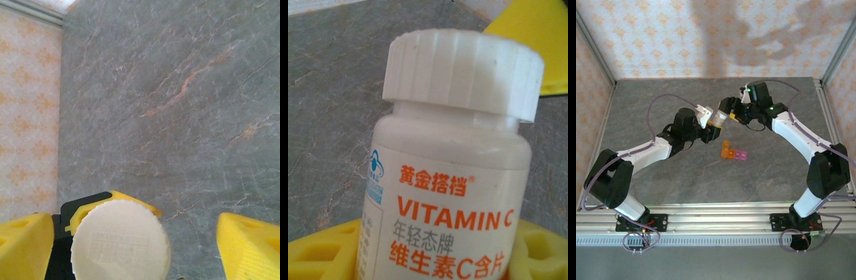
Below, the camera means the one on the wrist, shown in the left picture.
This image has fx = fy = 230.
Input: Which of the cap at [120, 241] and the surface at [51, 76] is at the greater distance from the camera?
Output: The surface at [51, 76].
Input: Which of the surface at [96, 261] and the surface at [189, 63] is at the greater distance from the camera?
Output: The surface at [189, 63].
Input: Which of the surface at [139, 31] and the surface at [70, 135] is at the greater distance from the camera?
Output: The surface at [70, 135].
Input: Which of the surface at [24, 220] and the surface at [64, 11] is at the greater distance from the camera?
Output: The surface at [64, 11].
